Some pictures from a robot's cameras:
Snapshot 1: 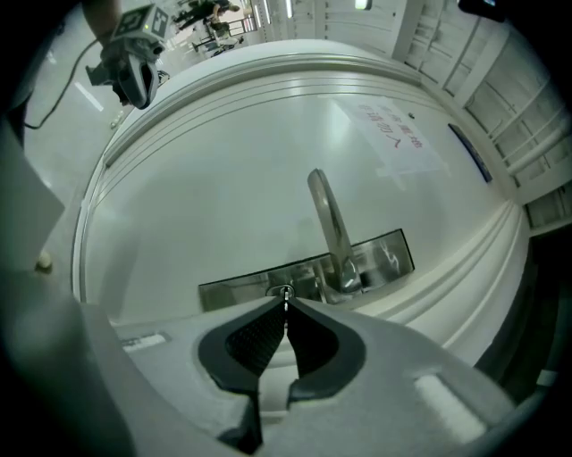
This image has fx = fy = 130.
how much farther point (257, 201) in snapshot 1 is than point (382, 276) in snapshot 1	5.2 cm
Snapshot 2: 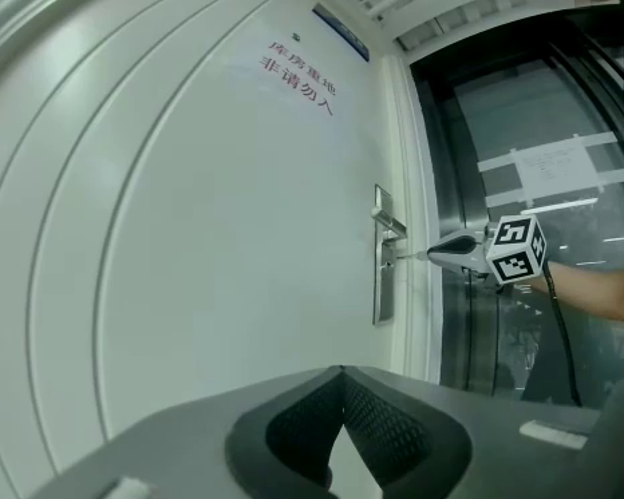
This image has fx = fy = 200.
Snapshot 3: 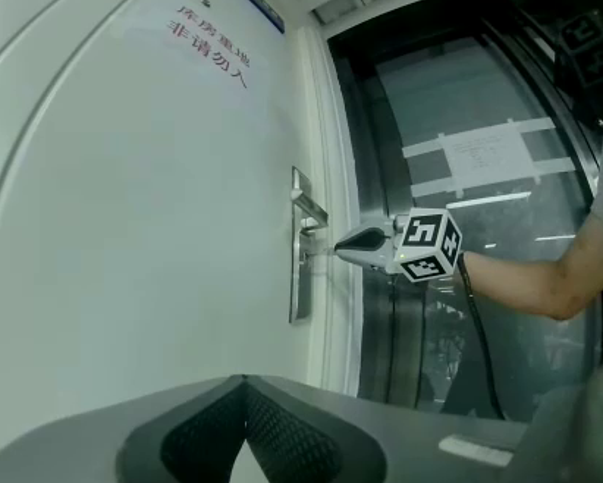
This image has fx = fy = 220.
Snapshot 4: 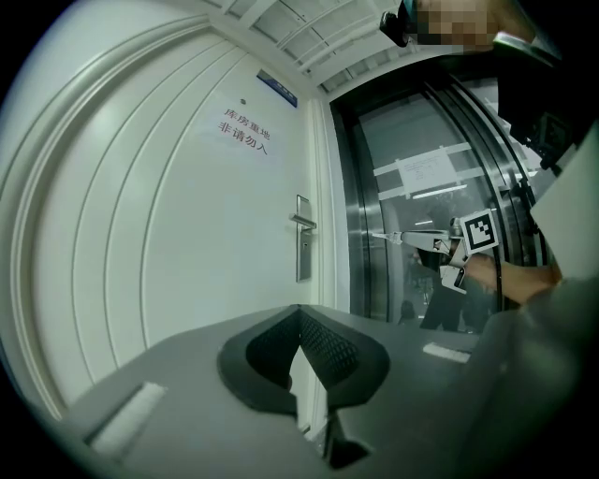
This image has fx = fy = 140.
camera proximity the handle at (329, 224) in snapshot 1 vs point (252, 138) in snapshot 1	The handle at (329, 224) in snapshot 1
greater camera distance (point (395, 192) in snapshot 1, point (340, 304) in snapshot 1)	Point (395, 192) in snapshot 1
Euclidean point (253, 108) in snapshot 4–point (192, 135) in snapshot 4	29.7 cm
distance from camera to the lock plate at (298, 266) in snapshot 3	43.6 cm
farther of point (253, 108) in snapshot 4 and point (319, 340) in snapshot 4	Point (253, 108) in snapshot 4
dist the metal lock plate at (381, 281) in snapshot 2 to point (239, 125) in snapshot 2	39.3 cm
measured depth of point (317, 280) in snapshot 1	16.4 cm
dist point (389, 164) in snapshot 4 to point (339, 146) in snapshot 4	38.9 cm
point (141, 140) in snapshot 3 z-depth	20.4 cm
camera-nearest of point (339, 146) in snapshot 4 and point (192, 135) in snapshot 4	Point (192, 135) in snapshot 4
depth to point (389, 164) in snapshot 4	77.8 cm
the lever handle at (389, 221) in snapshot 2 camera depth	37.3 cm
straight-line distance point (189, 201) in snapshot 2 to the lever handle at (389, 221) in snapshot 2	32.9 cm
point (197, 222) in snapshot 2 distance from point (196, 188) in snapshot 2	4.2 cm
